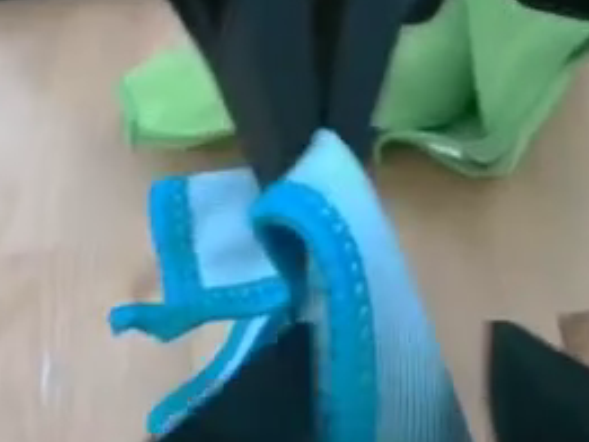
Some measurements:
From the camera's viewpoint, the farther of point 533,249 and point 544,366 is point 533,249.
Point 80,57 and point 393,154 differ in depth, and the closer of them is point 393,154.
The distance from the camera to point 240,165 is 347 mm.
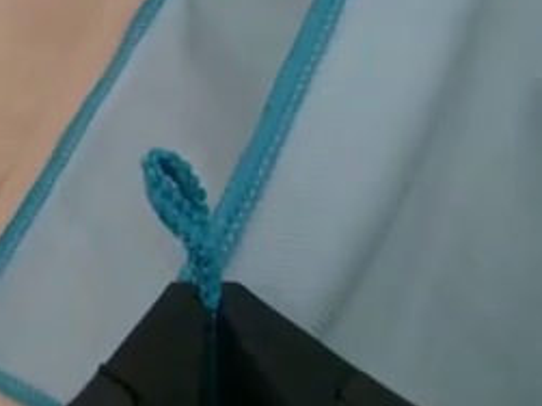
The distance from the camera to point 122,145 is 218 mm.
